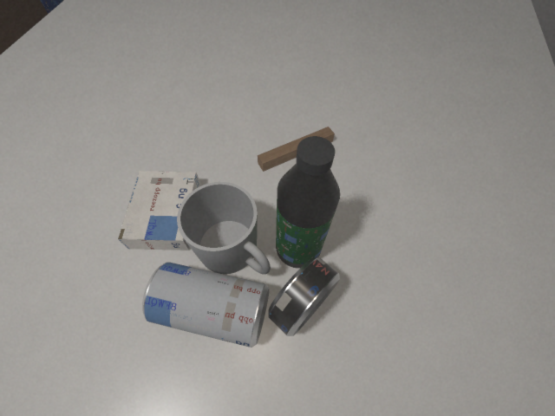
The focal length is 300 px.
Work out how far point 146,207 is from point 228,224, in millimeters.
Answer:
approximately 108 millimetres
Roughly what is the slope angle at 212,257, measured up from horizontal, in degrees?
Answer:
approximately 87 degrees
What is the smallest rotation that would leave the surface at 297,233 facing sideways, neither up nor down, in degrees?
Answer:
approximately 0 degrees
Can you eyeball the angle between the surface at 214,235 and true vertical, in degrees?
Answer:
approximately 90 degrees
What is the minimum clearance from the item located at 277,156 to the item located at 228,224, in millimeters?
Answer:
approximately 91 millimetres
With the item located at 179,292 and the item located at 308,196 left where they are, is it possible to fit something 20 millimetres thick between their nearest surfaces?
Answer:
yes
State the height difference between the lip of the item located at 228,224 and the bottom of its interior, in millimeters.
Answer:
approximately 82 millimetres
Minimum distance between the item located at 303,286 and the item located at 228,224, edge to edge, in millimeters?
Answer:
approximately 29 millimetres
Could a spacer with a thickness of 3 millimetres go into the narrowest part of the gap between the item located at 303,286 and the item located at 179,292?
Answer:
yes
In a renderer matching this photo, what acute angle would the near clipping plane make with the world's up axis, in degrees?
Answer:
approximately 60 degrees
